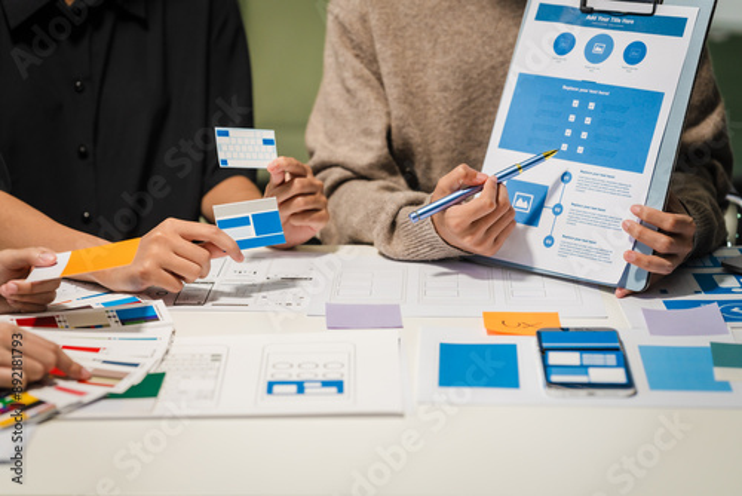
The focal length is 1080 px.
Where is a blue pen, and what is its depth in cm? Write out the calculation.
Location: (478, 189)
Endpoints: (410, 219), (557, 150)
Size in pixels = √((557 - 410)² + (219 - 150)²) = 162 px
True size ≈ 14.6 cm
Depth = focal length · true size / size in pixels = 1080 · 14.6 / 162 = 97.3 cm
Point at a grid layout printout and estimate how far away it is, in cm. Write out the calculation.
Location: (273, 377)
Endpoints: (71, 416), (398, 366)
Size in pixels = √((398 - 71)² + (416 - 366)²) = 331 px
True size ≈ 25.3 cm
Depth = focal length · true size / size in pixels = 1080 · 25.3 / 331 = 82.5 cm
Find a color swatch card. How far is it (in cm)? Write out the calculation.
Location: (98, 318)
Endpoints: (5, 318), (168, 315)
Size in pixels = √((168 - 5)² + (318 - 315)²) = 163 px
True size ≈ 13.6 cm
Depth = focal length · true size / size in pixels = 1080 · 13.6 / 163 = 90.1 cm
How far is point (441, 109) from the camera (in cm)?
117.4
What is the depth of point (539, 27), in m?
1.015
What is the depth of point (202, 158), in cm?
126.1
